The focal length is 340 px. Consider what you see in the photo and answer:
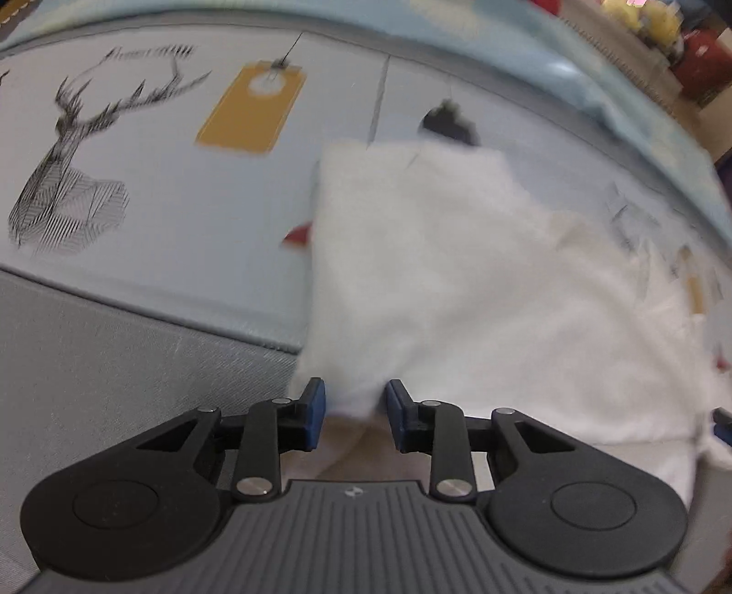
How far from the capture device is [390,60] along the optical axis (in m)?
0.260

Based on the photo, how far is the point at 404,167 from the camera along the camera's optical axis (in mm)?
189

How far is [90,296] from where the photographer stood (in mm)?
138

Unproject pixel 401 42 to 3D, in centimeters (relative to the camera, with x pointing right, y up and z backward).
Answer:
(4.6, 28.7, -28.1)

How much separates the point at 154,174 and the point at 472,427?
0.209 m

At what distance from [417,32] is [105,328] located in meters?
0.416

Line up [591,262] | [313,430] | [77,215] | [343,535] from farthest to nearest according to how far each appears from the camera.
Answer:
[591,262], [77,215], [313,430], [343,535]

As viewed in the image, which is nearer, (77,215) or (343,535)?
(343,535)

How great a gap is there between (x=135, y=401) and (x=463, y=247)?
0.184 meters

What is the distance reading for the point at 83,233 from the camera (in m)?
0.146

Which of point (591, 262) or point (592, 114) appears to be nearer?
point (591, 262)

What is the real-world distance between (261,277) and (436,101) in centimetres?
21.9

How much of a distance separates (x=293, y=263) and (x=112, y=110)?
0.653ft

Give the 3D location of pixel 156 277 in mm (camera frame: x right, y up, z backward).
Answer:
(-102, 17, -151)

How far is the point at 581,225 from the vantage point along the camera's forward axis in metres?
0.214

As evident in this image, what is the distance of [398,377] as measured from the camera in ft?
0.482

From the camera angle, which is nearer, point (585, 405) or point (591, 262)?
point (585, 405)

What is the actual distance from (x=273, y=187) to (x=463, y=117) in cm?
18.3

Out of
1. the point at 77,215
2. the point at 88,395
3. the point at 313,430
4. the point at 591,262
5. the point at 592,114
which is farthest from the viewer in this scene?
the point at 592,114

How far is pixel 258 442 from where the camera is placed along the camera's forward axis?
3.05 inches

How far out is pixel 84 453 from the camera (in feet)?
0.375

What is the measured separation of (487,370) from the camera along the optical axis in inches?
6.31

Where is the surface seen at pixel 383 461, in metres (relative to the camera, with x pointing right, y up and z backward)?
(0.011, -0.067, -0.141)
